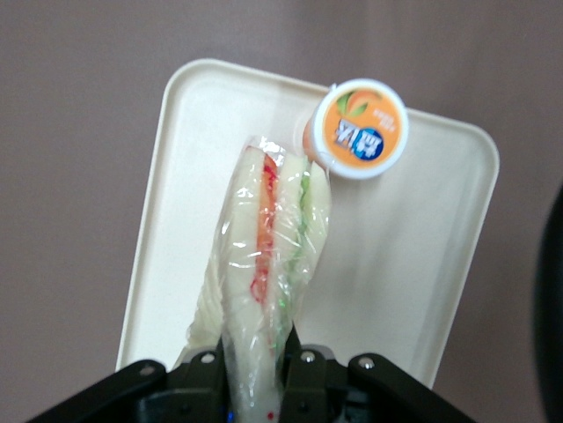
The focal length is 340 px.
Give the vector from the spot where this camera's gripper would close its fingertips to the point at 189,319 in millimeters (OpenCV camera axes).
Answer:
(-70, 36, 127)

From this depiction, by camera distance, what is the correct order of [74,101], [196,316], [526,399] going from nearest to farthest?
1. [196,316]
2. [74,101]
3. [526,399]

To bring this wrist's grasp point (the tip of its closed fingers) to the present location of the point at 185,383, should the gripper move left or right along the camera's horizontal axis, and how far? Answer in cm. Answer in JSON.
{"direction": "left", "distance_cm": 1.8}

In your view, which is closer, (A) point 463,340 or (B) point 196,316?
(B) point 196,316

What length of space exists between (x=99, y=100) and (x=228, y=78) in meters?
0.10

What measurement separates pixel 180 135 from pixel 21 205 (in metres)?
0.14

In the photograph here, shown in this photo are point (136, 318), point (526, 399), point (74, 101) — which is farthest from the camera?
point (526, 399)

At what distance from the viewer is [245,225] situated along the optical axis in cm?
14.2

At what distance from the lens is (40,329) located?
0.916ft

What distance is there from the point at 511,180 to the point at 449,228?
0.07 metres

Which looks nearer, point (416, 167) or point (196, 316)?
point (196, 316)

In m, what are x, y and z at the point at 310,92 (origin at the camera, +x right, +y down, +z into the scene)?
(0.019, -0.093, 0.262)

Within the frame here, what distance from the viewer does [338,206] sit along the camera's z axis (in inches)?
10.82

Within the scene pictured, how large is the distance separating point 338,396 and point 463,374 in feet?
0.87

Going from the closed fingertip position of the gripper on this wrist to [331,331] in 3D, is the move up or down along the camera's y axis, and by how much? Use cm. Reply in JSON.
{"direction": "down", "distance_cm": 4.9}

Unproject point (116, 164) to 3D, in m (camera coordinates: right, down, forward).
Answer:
(-0.132, -0.037, 0.264)

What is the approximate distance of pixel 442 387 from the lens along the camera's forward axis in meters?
0.30

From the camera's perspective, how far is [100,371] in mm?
286

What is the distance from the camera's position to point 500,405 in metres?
0.31

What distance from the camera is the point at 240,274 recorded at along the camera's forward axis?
0.431ft

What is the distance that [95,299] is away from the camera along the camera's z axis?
0.28 meters

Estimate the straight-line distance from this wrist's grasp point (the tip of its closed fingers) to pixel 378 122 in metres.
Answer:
0.12

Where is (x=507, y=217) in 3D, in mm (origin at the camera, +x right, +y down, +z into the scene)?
(187, 4, 284)

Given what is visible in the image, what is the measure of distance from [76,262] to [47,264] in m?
0.02

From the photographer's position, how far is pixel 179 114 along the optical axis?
260 millimetres

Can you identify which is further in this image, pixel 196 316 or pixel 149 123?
pixel 149 123
